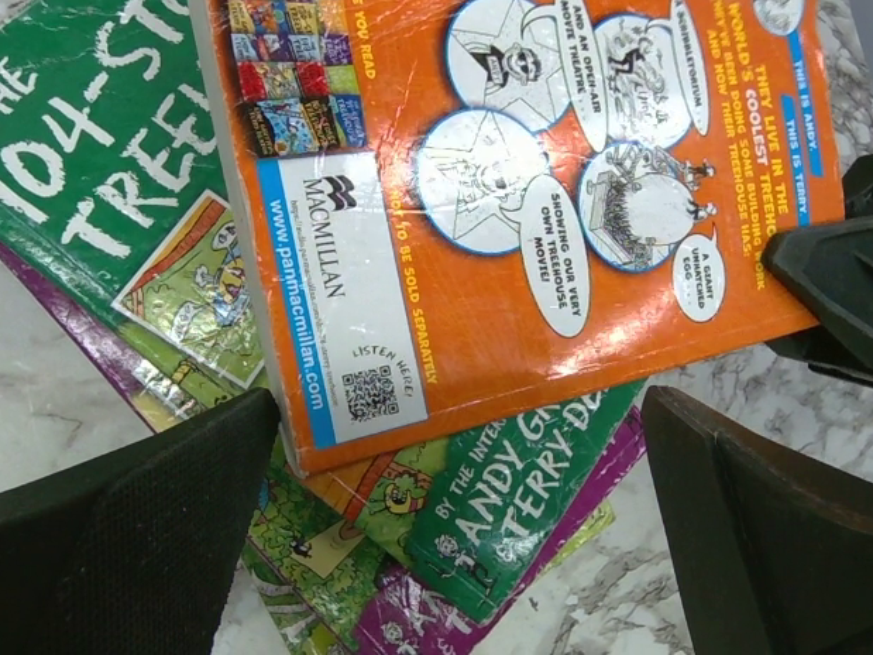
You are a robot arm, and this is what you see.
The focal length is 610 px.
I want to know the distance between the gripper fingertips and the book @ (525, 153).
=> 6.9 cm
